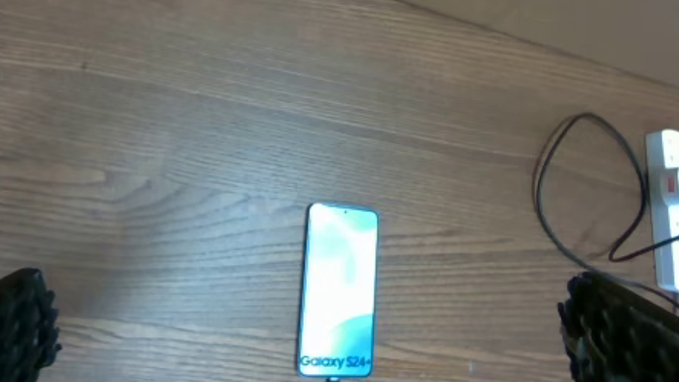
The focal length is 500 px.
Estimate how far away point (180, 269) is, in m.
0.444
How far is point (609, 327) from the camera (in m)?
0.078
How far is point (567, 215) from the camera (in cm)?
60.5
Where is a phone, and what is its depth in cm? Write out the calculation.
Location: (336, 336)
Opposite edges: (303, 289), (374, 293)
Apparent span = sqrt((374 - 303)**2 + (293 - 289)**2) = 71 px
Physical span ~ 7.3 cm
Distance = focal length * physical span / apparent span = 500 * 7.3 / 71 = 51.4 cm
